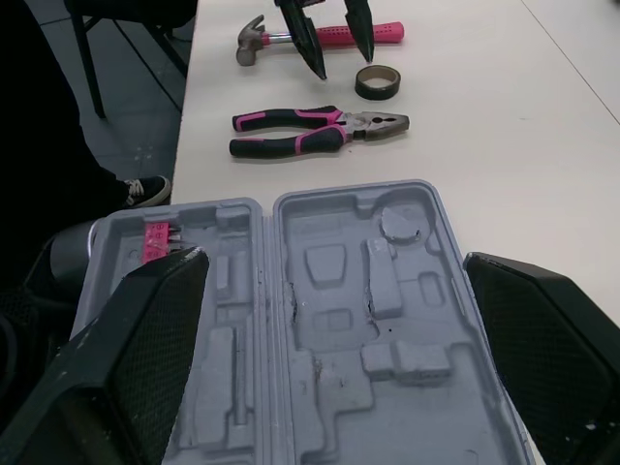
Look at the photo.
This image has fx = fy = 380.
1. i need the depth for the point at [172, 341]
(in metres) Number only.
0.075
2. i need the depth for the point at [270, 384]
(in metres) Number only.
0.206
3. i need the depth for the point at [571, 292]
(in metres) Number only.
0.069
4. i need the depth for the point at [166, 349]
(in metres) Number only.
0.071
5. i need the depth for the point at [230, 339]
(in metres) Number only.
0.224
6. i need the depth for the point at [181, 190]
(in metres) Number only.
0.316
